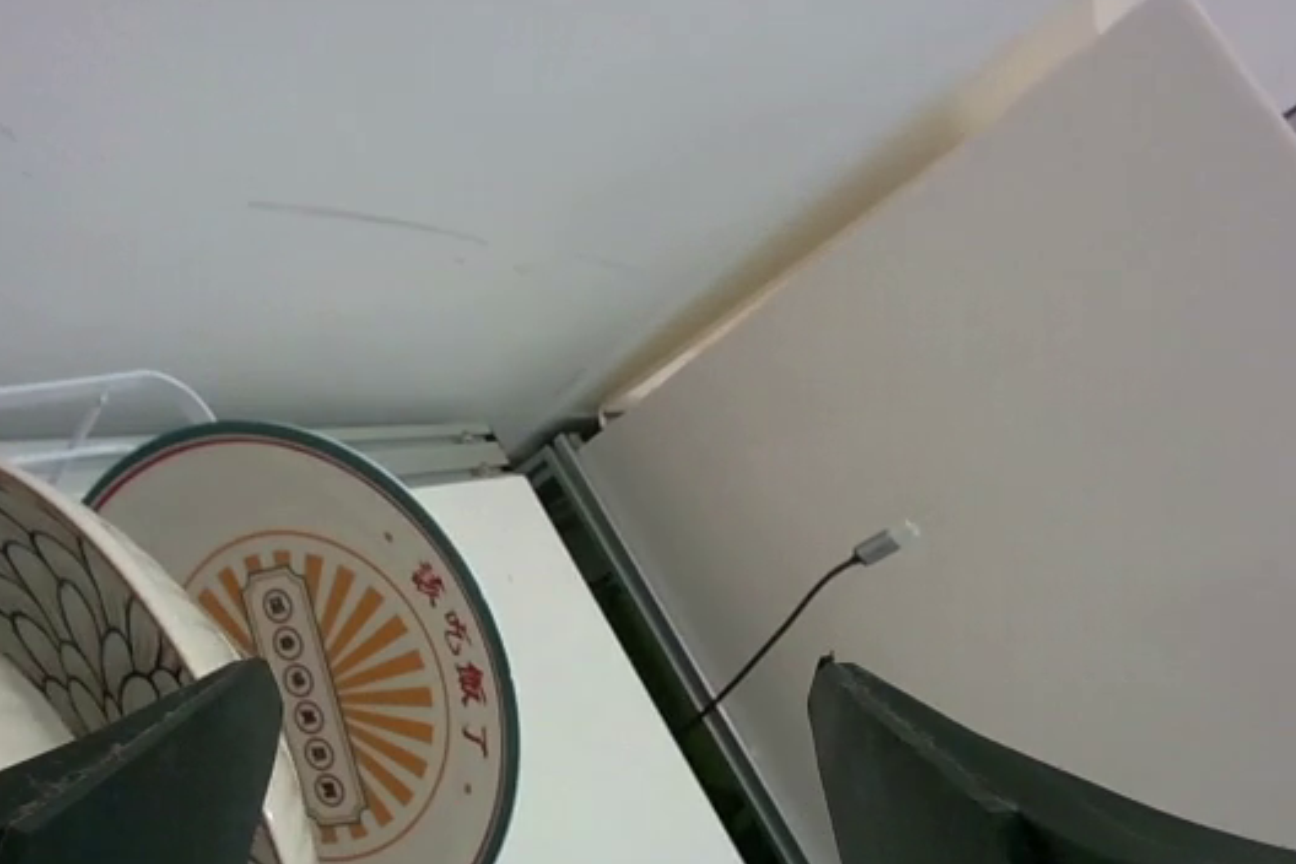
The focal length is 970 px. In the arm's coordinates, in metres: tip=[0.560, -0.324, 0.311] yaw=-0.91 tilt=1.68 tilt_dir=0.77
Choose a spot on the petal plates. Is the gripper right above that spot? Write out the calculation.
Petal plates: at (57, 614)
Spot straight below the gripper: below the picture
Error right in the picture ~ -0.052 m
Error up in the picture ~ 0.070 m
Picture right, in the arm's axes = (cos(yaw), sin(yaw)) = (cos(-0.91), sin(-0.91)) = (0.614, -0.790)
Picture up, in the arm's axes = (-sin(yaw), cos(yaw)) = (0.790, 0.614)
Move = error right * picture right + error up * picture up = -0.052 * (0.614, -0.790) + 0.070 * (0.790, 0.614) = (0.023, 0.084) m
Goal = tip + move = (0.560, -0.324) + (0.023, 0.084) = (0.583, -0.240) m
Distance to move = sqrt(0.023**2 + 0.084**2) = 0.087 m
Lined up (within 0.02 m)? 0.087 >= 0.02, so no
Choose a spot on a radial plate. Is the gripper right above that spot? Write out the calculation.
Radial plate: at (339, 676)
Spot straight below the gripper: below the picture
Error right in the picture ~ 0.040 m
Error up in the picture ~ 0.130 m
Picture right, in the arm's axes = (cos(yaw), sin(yaw)) = (cos(-0.91), sin(-0.91)) = (0.614, -0.790)
Picture up, in the arm's axes = (-sin(yaw), cos(yaw)) = (0.790, 0.614)
Move = error right * picture right + error up * picture up = 0.040 * (0.614, -0.790) + 0.130 * (0.790, 0.614) = (0.127, 0.048) m
Goal = tip + move = (0.560, -0.324) + (0.127, 0.048) = (0.687, -0.276) m
Distance to move = sqrt(0.127**2 + 0.048**2) = 0.136 m
Lined up (within 0.02 m)? 0.136 >= 0.02, so no
